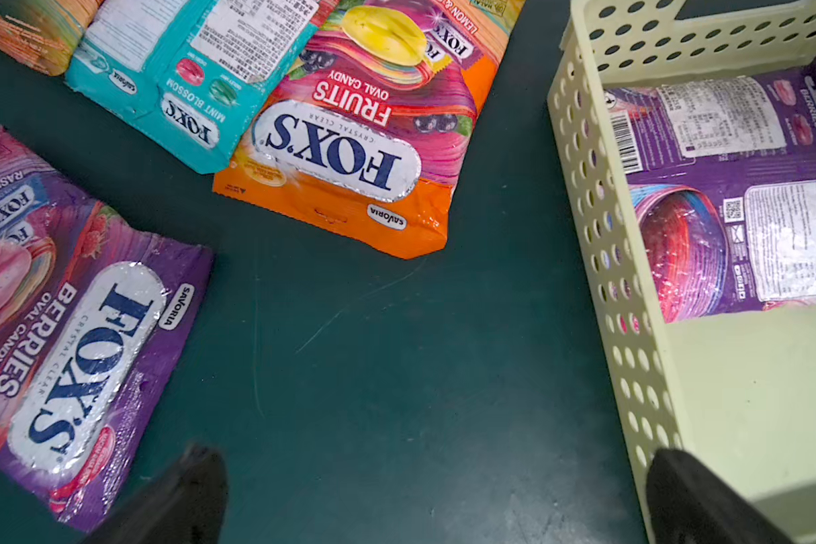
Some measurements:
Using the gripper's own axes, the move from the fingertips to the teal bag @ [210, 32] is 12.7 centimetres left, 6.1 centimetres up and 20.8 centimetres forward.
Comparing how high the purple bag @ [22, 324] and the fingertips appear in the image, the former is higher.
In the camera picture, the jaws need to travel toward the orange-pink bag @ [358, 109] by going up.
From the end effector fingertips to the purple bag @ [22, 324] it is 23.4 centimetres.
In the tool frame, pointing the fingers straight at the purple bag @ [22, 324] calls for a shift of 20.0 centimetres left and 5.2 centimetres down.
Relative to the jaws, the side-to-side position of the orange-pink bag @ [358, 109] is 4.4 centimetres left.
